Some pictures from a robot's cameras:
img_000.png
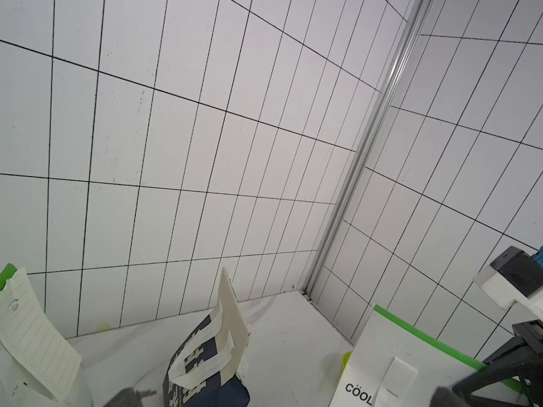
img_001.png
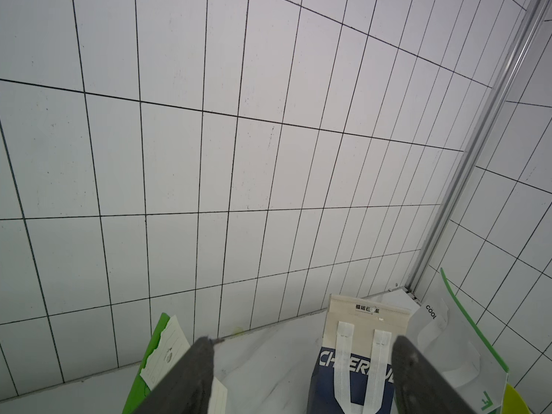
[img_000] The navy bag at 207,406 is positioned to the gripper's left.
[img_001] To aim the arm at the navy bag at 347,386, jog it 0.077 m to the right and 0.312 m down.
